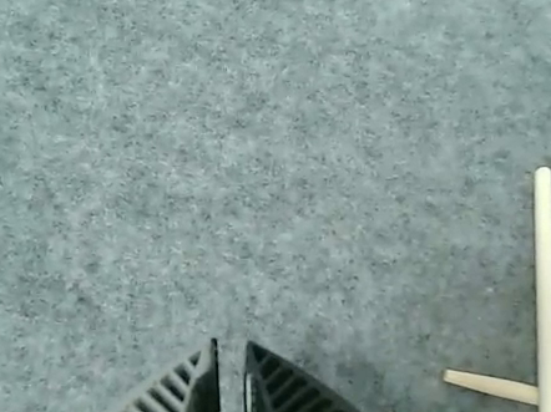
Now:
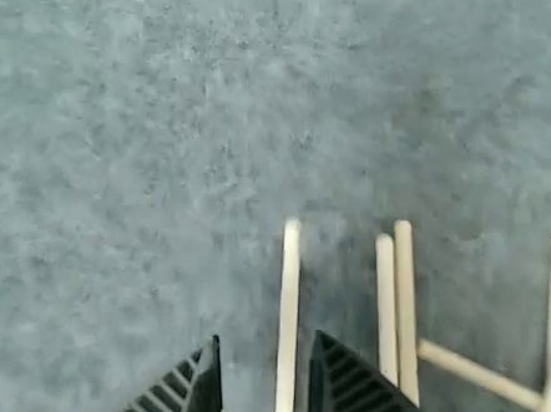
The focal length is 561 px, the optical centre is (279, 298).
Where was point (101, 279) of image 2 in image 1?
[334, 196]
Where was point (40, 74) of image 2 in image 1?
[287, 29]
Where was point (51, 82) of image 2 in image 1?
[296, 36]
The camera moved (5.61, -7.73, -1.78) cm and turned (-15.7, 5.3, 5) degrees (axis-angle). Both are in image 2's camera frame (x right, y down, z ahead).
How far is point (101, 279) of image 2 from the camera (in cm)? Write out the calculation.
Match in image 1: (334, 196)
Lens distortion: small
With the camera's turn undone = (334, 196) rotated by (15.7, -5.3, -5) degrees = (267, 23)
Disparity in y = 23 - 279 = -256 px
Pixels from centre = 23 - 298 = -275 px
Depth = (focal length * move down - pixels from centre * move ahead) / disparity = (561 * (-7.73) - (-275) * (-1.78)) / (-256) = (-4336.53 - 489.5) / (-256) = -4826.03 / (-256) = 18.9 cm
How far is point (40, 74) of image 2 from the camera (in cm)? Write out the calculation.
Match in image 1: (287, 29)
Lens distortion: small
With the camera's turn undone = (287, 29) rotated by (15.7, -5.3, -5) degrees = (195, -194)
Disparity in y = -194 - 74 = -268 px
Pixels from centre = -194 - 298 = -492 px
Depth = (focal length * move down - pixels from centre * move ahead) / disparity = (561 * (-7.73) - (-492) * (-1.78)) / (-268) = (-4336.53 - 875.76) / (-268) = -5212.29 / (-268) = 19.4 cm
